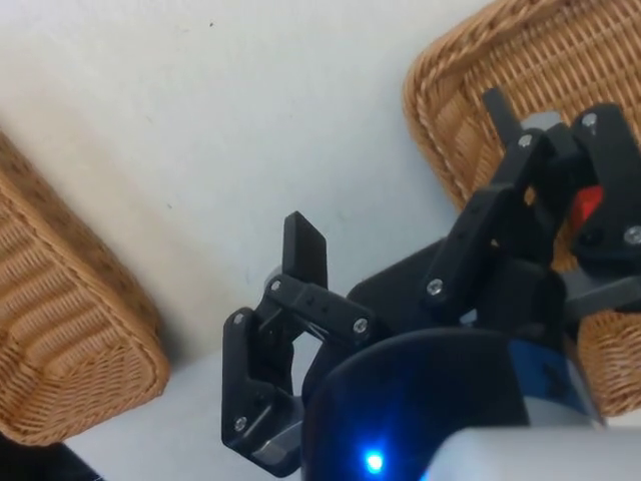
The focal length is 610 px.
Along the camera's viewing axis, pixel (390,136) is 43cm out.
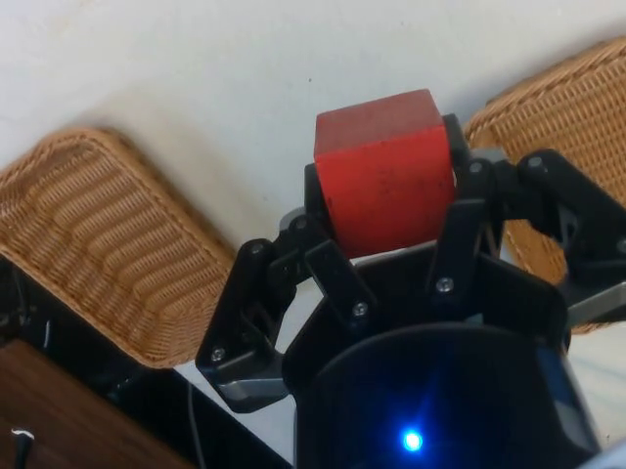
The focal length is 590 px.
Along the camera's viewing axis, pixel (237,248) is 68cm out.
